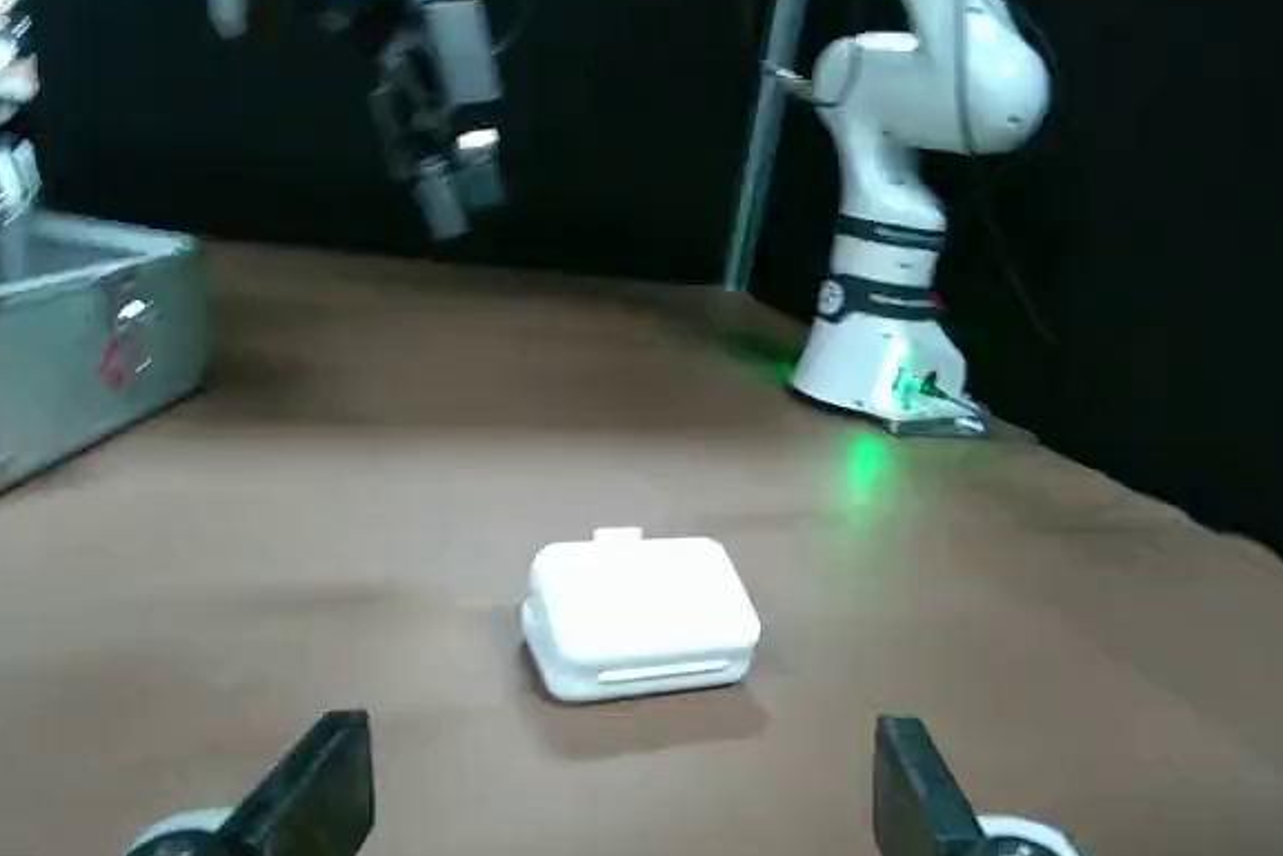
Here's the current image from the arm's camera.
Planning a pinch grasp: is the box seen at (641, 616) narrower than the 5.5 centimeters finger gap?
no
